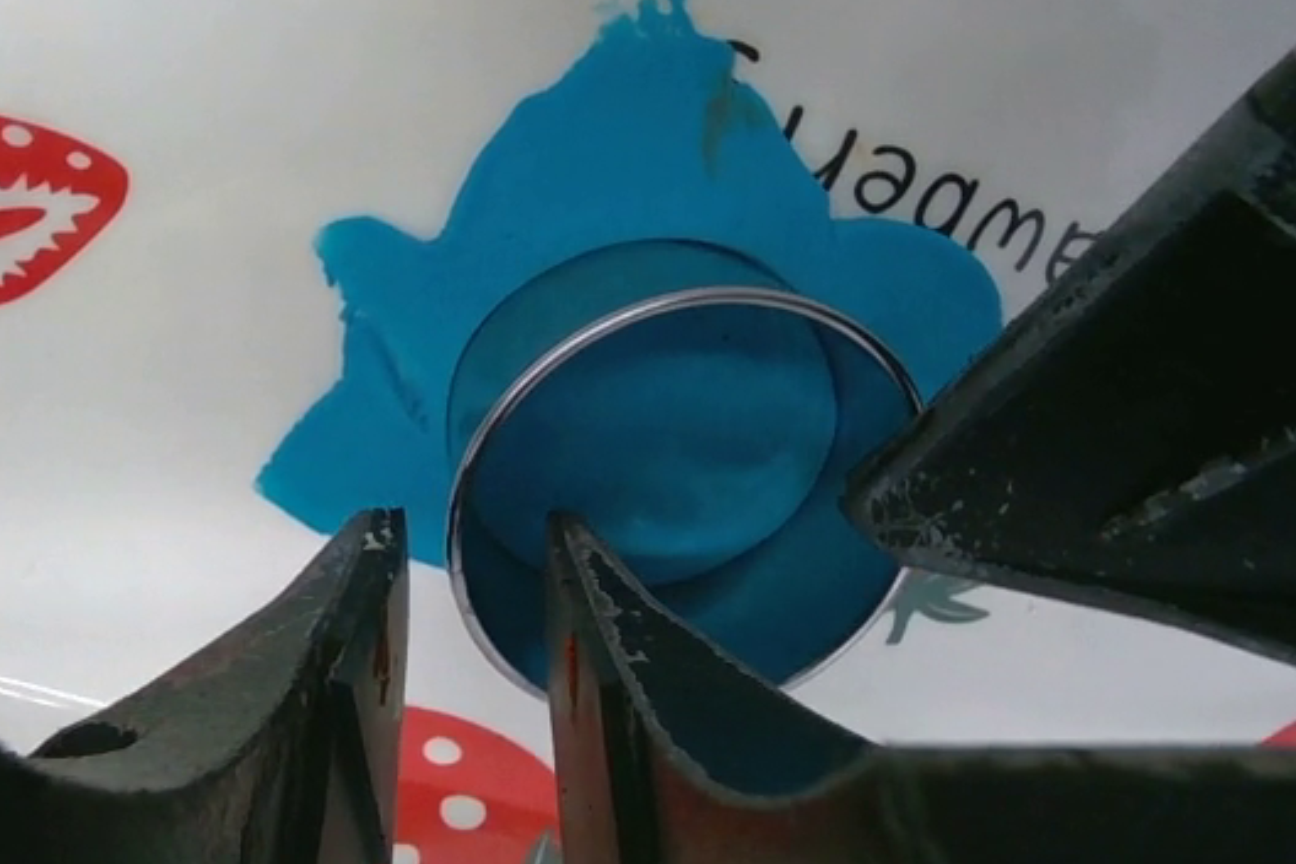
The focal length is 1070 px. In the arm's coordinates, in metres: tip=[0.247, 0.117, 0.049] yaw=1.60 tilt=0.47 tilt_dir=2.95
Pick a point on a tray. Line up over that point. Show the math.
Tray: pixel (173, 38)
Going straight down, the gripper lands at: (460, 493)
Gap right in the picture ≈ -0.039 m
Gap up in the picture ≈ 0.063 m
Picture right, in the arm's axes = (cos(yaw), sin(yaw)) = (cos(1.60), sin(1.60)) = (-0.029, 1.000)
Picture up, in the arm's axes = (-sin(yaw), cos(yaw)) = (-1.000, -0.029)
Move = gap right × picture right + gap up × picture up = -0.039 × (-0.029, 1.000) + 0.063 × (-1.000, -0.029) = (-0.062, -0.041) m
Target = tip + move = (0.247, 0.117) + (-0.062, -0.041) = (0.185, 0.076) m
Distance to move = √((-0.062)² + (-0.041)²) = 0.074 m
Already lined up (within 0.02 m)? 0.074 ≥ 0.02, so no
